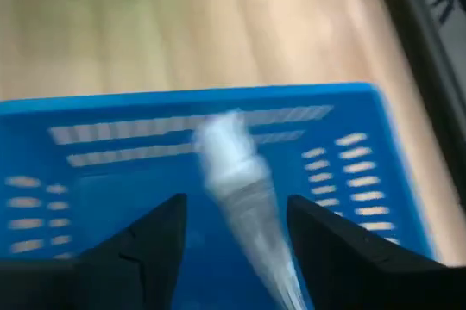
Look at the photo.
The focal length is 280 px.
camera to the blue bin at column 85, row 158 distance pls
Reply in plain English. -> The distance between the lens and the blue bin is 12.4 centimetres.
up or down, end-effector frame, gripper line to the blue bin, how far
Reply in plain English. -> In the tool frame, the up-or-down offset from the tool line to the blue bin is 1.1 centimetres up.
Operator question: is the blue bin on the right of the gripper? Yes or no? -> no
